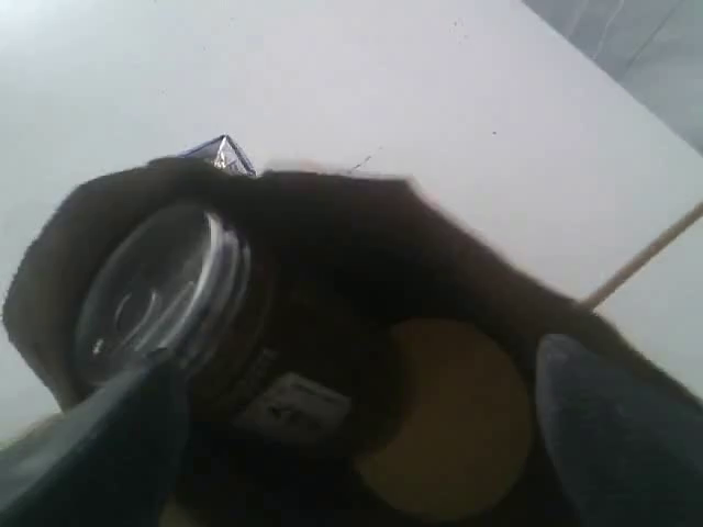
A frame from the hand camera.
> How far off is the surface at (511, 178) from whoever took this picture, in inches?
19.6 inches from the camera.
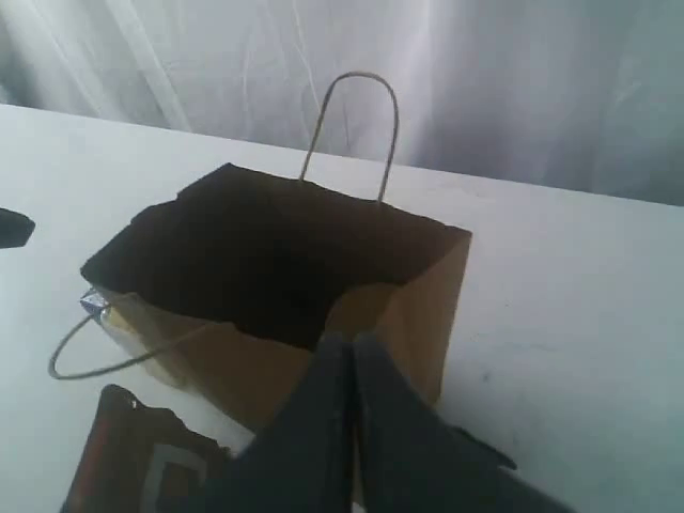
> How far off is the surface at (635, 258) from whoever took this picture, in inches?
25.4 inches from the camera.
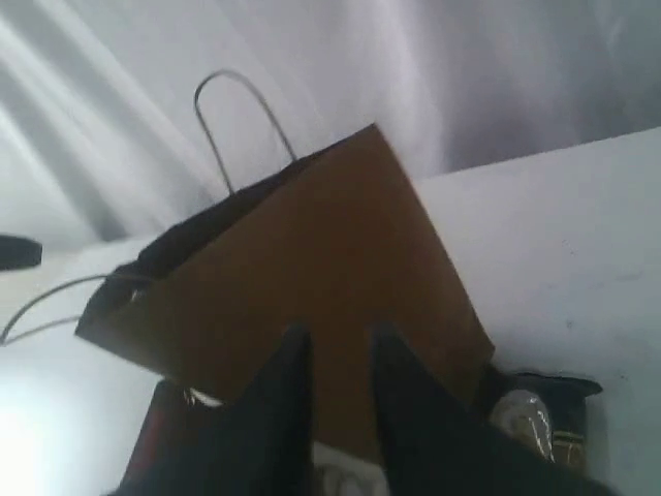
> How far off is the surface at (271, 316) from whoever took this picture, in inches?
13.1 inches from the camera.
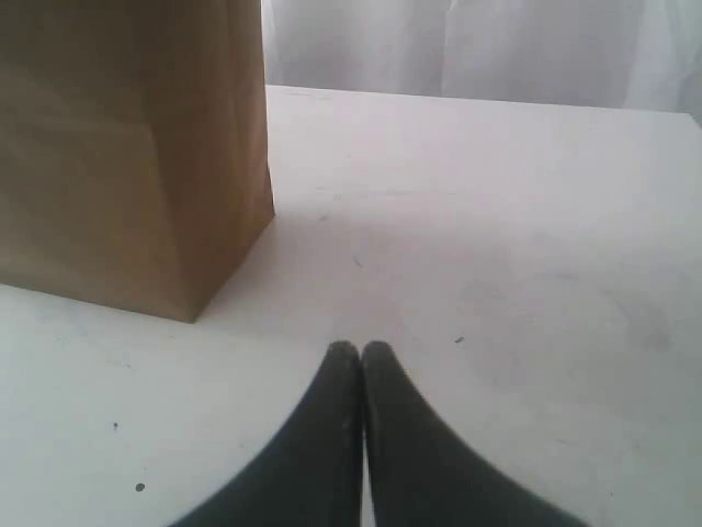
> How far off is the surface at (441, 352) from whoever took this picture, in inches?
13.5 inches from the camera.
